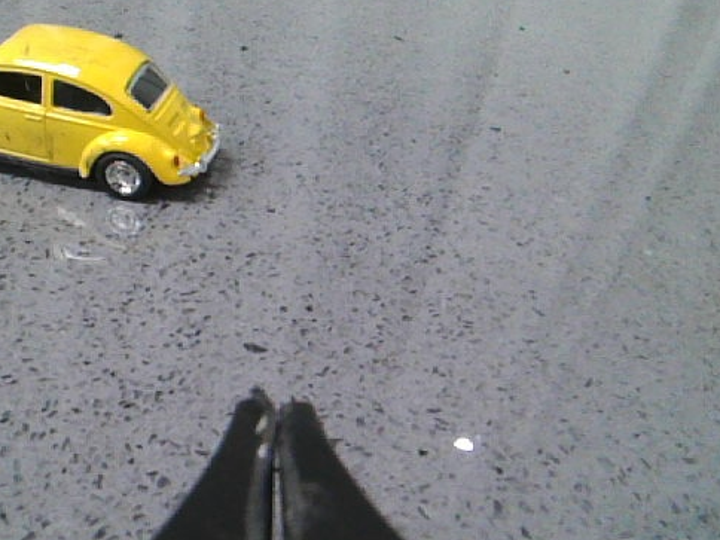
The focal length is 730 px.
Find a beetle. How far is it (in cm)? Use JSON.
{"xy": [51, 107], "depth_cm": 23.0}
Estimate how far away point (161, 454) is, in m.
0.16
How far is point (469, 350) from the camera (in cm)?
20.5
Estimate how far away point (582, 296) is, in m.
0.23
